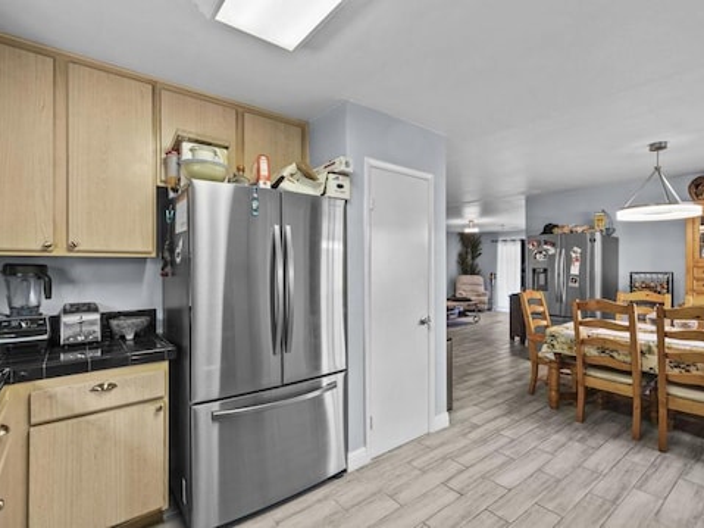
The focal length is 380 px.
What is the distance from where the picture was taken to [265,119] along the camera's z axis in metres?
2.63

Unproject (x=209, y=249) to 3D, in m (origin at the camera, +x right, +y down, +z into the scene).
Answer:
(-0.69, -0.07, 1.93)

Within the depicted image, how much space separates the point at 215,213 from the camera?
194 centimetres

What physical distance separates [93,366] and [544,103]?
3000 mm

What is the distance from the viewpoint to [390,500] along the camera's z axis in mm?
2119

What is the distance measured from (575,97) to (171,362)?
2934 millimetres

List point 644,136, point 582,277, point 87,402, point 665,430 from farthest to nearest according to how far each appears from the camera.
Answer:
point 582,277 > point 644,136 > point 665,430 > point 87,402

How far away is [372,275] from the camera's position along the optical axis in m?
2.57

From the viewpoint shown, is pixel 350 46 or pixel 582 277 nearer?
pixel 350 46

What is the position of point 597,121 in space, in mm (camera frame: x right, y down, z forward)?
(1894, -1096, 2813)

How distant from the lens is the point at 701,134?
3029mm

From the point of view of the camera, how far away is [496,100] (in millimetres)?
2474

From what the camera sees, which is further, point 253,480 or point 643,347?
point 643,347

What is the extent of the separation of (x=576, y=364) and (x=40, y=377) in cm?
349

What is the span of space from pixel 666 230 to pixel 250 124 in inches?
202

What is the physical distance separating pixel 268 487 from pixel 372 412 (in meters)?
0.79

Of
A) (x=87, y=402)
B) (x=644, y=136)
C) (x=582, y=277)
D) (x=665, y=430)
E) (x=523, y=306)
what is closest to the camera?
(x=87, y=402)

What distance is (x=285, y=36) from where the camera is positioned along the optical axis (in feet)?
5.64

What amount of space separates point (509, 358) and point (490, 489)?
3.30m

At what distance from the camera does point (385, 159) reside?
2.65 m

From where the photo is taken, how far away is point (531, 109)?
262cm

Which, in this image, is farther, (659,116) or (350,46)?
(659,116)

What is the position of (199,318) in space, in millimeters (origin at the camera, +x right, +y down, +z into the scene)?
(-738, 266, 1915)
